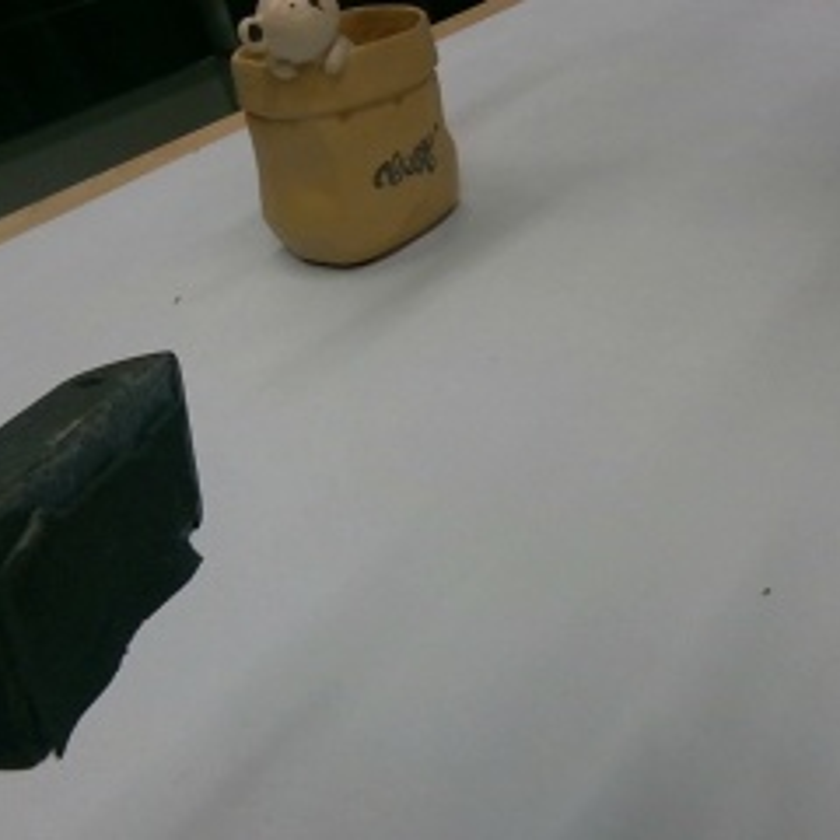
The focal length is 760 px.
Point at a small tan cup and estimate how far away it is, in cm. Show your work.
Location: (351, 145)
Opposite edges: (258, 158), (443, 117)
Span in the image = √((443 − 258)² + (158 − 117)²) = 189 px
Actual span ≈ 7.4 cm
Distance = focal length × actual span ÷ span in the image = 760 × 7.4 ÷ 189 = 29.8 cm
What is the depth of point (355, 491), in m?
0.210
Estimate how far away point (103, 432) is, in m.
0.078
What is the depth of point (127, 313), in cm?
30.7
